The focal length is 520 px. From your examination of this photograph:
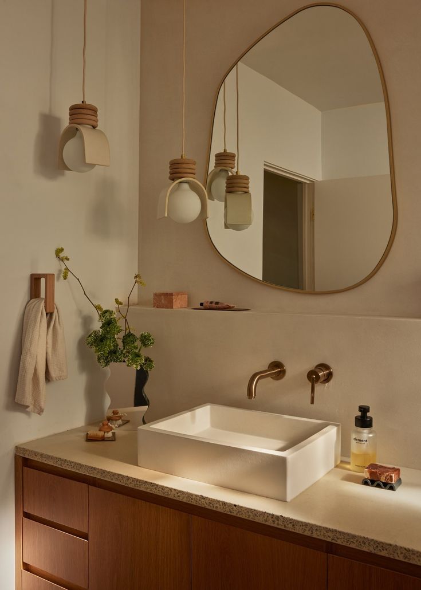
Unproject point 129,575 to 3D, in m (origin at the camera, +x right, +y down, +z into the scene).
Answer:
(-0.23, 0.80, 1.49)

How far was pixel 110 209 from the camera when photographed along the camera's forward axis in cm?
212

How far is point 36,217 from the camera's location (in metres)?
1.81

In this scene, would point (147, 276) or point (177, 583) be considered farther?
point (147, 276)

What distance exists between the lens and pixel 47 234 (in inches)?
72.9

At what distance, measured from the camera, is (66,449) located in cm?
170

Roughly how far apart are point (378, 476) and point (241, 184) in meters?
1.06

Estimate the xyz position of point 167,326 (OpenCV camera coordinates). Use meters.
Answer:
(-0.17, 0.12, 2.03)

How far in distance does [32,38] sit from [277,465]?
5.20 ft

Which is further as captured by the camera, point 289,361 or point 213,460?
point 289,361

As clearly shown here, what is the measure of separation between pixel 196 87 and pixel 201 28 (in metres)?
0.23

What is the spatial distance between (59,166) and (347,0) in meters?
1.11

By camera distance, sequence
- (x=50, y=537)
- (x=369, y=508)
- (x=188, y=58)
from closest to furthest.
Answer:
(x=369, y=508), (x=50, y=537), (x=188, y=58)

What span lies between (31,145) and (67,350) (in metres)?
0.74

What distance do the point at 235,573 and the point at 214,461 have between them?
0.27 m

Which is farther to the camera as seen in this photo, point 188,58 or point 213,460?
point 188,58

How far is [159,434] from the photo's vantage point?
149cm

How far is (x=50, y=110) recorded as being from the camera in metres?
1.85

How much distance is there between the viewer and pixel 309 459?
1389 mm

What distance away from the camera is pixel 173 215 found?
1.72 m

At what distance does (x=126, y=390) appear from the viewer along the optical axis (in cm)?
196

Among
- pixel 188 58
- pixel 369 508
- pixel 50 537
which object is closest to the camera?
pixel 369 508

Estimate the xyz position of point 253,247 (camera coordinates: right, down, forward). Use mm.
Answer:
(157, -175, 1913)
